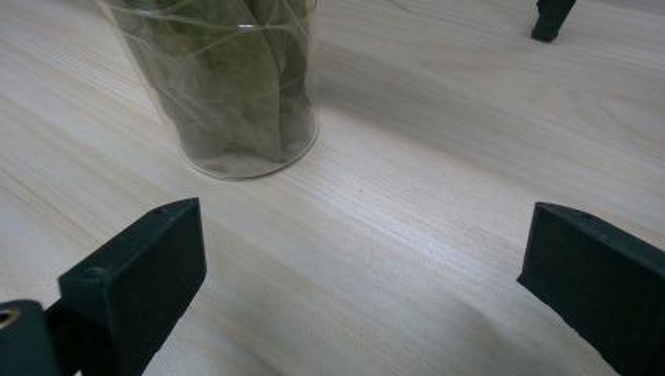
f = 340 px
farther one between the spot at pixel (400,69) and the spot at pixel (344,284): the spot at pixel (400,69)
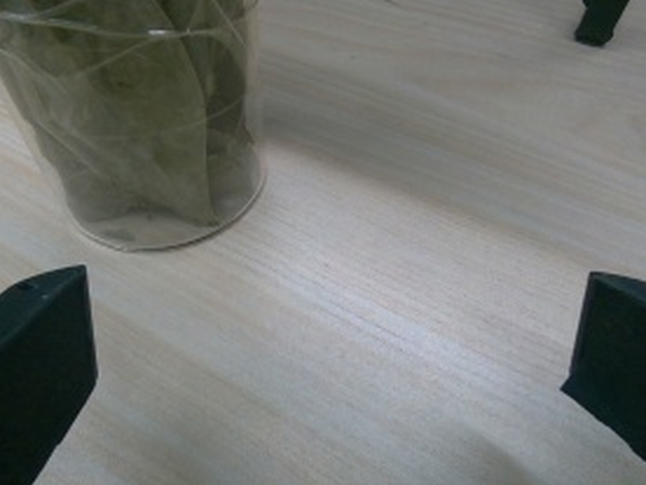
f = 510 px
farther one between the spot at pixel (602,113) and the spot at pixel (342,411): the spot at pixel (602,113)
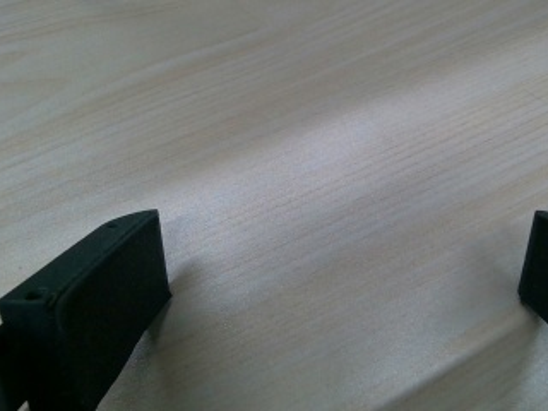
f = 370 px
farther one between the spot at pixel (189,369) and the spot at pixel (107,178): the spot at pixel (107,178)
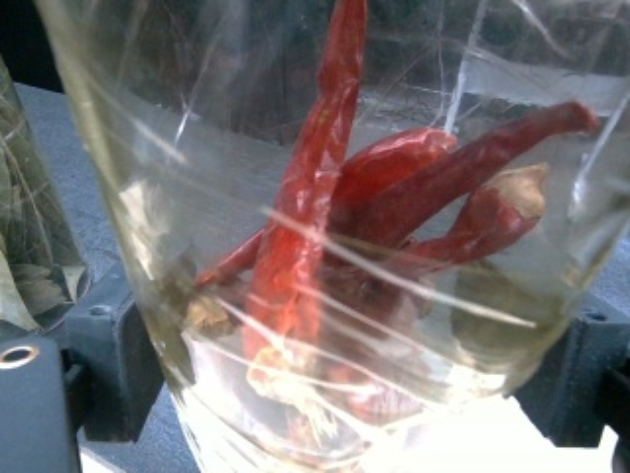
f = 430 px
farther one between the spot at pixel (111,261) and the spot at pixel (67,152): the spot at pixel (67,152)
